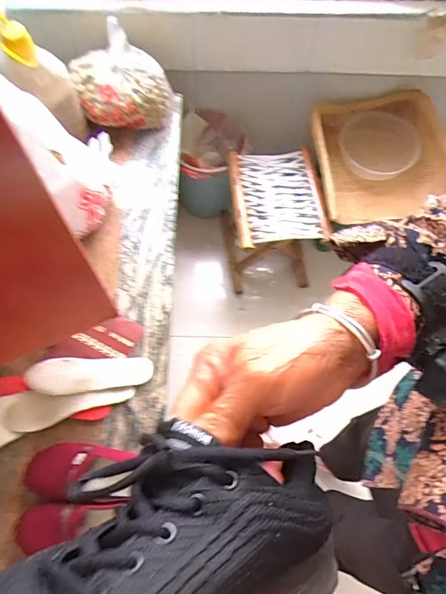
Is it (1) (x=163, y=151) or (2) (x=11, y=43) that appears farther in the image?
(1) (x=163, y=151)

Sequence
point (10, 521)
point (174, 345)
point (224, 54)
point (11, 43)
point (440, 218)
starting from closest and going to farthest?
point (440, 218), point (10, 521), point (11, 43), point (224, 54), point (174, 345)

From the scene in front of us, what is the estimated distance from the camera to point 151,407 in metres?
0.736

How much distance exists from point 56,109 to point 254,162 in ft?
1.886

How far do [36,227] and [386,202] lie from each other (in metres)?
1.067

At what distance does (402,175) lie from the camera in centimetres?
124.8

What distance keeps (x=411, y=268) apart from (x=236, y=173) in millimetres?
1000

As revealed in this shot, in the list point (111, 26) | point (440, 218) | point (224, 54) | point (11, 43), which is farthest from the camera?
point (224, 54)

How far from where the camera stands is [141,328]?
2.597ft

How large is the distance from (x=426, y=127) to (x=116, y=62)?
3.180ft

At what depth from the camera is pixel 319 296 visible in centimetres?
141.0

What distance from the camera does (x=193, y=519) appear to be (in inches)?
6.86

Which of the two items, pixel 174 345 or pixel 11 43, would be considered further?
pixel 174 345

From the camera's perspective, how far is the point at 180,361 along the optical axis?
1.281m

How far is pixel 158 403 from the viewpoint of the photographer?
0.742 metres

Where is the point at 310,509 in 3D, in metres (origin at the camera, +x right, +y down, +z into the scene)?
(0.046, 0.113, 0.210)

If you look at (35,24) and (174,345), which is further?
(174,345)

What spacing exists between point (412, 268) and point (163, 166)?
2.676 feet

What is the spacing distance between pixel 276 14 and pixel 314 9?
0.348 feet

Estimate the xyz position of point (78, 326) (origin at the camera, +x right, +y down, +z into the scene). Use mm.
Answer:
(-252, 51, 693)

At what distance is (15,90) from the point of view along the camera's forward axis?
2.110ft

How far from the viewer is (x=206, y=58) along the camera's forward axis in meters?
1.155

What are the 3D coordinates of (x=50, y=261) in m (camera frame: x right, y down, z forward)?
(-0.218, -0.045, 0.504)
